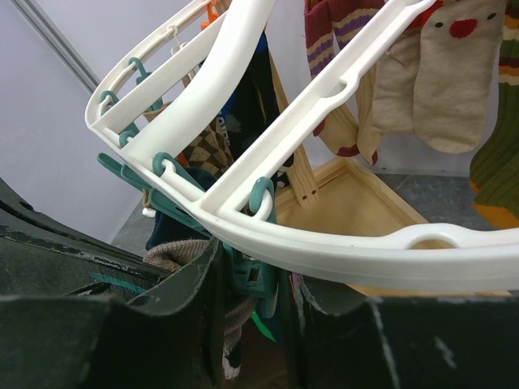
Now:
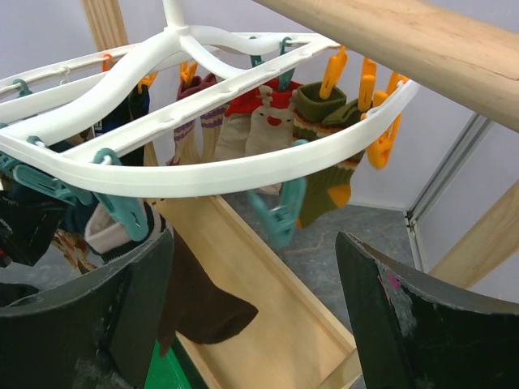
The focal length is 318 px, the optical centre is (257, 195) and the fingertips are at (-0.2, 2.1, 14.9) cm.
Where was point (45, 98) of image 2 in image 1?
[163, 76]
